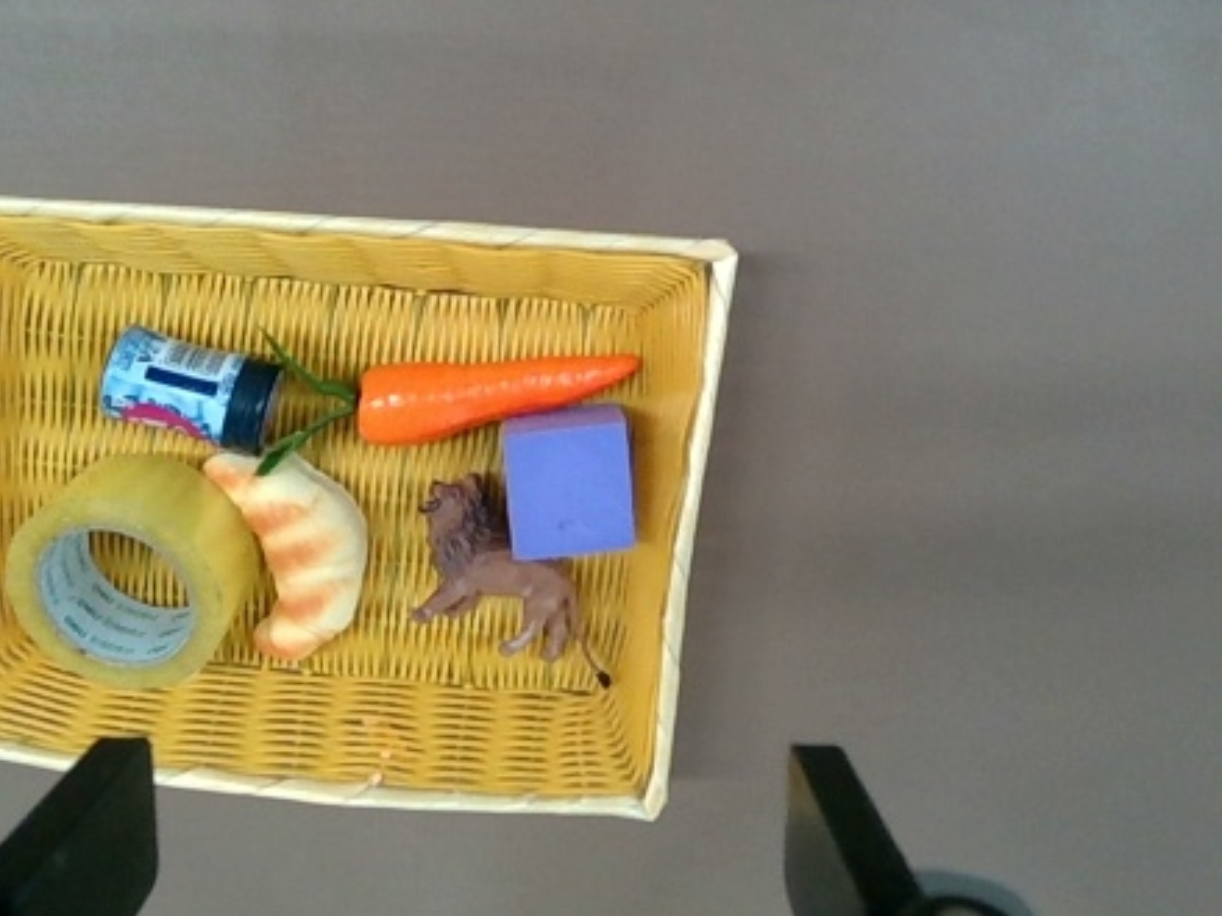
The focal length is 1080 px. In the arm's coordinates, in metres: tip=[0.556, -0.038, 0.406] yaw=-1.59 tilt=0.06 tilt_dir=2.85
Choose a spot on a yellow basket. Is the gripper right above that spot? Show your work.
Yellow basket: pixel (299, 758)
Spot straight below the gripper: (535, 363)
Error right in the image ~ -0.124 m
Error up in the image ~ -0.201 m
Image right, in the arm's axes = (cos(yaw), sin(yaw)) = (cos(-1.59), sin(-1.59)) = (-0.019, -1.000)
Image up, in the arm's axes = (-sin(yaw), cos(yaw)) = (1.000, -0.019)
Move = error right * image right + error up * image up = -0.124 * (-0.019, -1.000) + (-0.201) * (1.000, -0.019) = (-0.199, 0.128) m
New position = tip + move = (0.556, -0.038) + (-0.199, 0.128) = (0.357, 0.090) m
Length of the move = sqrt((-0.199)**2 + 0.128**2) = 0.237 m
Lined up (within 0.02 m)? 0.237 >= 0.02, so no
